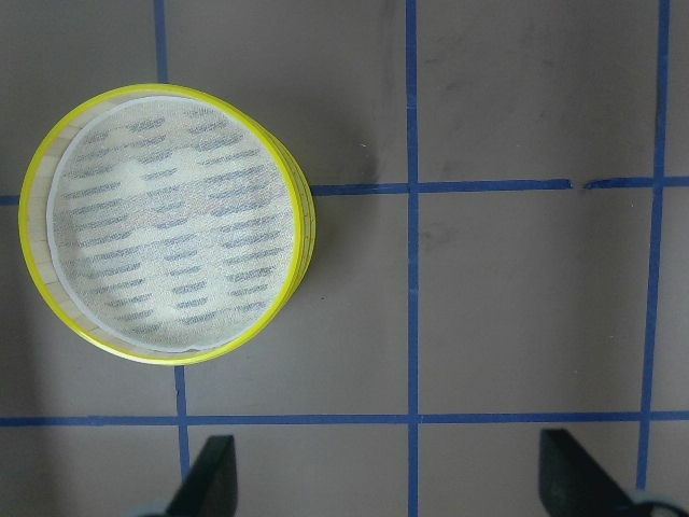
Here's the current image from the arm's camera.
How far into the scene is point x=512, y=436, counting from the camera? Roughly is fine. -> 20 inches
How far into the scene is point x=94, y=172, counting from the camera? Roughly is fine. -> 16 inches
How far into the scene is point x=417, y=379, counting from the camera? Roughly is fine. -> 20 inches
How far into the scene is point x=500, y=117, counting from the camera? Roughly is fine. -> 19 inches
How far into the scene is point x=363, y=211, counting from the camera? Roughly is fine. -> 19 inches
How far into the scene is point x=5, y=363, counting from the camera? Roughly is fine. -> 21 inches
